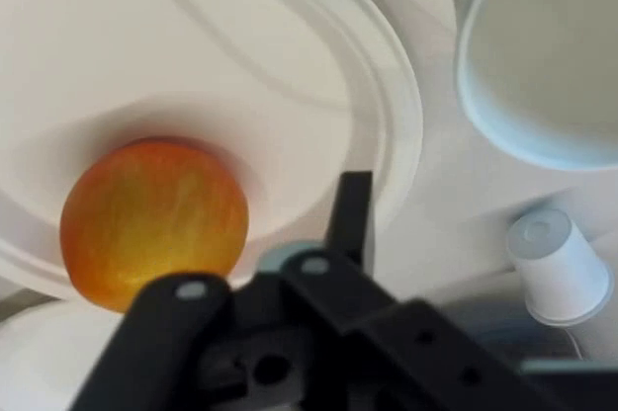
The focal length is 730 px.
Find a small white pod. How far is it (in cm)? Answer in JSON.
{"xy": [563, 268], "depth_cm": 36.6}
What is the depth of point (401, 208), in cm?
37.0
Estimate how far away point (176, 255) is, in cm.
29.1
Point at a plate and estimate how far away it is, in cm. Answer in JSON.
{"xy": [25, 26], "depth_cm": 27.8}
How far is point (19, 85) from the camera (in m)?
0.294
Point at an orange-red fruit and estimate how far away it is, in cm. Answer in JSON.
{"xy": [154, 223], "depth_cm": 28.8}
